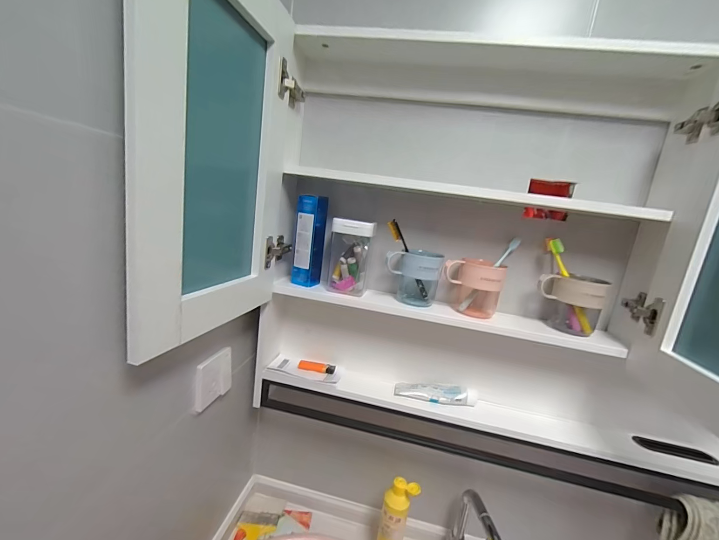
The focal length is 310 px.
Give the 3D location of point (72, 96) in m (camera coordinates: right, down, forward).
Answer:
(-0.267, -0.161, 0.290)

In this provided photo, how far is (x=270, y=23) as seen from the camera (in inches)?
18.42

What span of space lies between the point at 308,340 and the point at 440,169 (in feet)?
1.662

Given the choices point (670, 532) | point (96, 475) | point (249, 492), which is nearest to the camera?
point (96, 475)

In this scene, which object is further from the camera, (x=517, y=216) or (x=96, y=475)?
(x=517, y=216)

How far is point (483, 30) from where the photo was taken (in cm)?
123.0

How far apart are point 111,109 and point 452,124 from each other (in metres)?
0.571

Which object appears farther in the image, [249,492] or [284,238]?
[249,492]

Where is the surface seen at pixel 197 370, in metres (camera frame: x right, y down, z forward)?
(-0.265, 0.164, 0.509)

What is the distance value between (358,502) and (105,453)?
65.4cm

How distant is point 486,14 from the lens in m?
1.192

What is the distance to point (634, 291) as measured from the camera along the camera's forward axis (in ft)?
1.838

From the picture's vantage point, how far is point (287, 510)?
0.775 m

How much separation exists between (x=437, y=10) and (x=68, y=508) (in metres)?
1.639

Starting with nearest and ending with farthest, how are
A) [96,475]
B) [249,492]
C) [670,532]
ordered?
[96,475], [670,532], [249,492]

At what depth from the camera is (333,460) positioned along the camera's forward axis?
0.848 meters

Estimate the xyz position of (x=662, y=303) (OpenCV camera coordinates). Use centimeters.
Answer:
(46.1, 5.1, 47.5)

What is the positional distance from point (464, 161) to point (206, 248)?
523 millimetres

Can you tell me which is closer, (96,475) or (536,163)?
(96,475)

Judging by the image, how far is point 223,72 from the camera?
0.409 m

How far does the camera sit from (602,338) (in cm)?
57.2

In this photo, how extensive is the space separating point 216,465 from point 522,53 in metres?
0.964

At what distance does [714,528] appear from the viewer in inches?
21.00
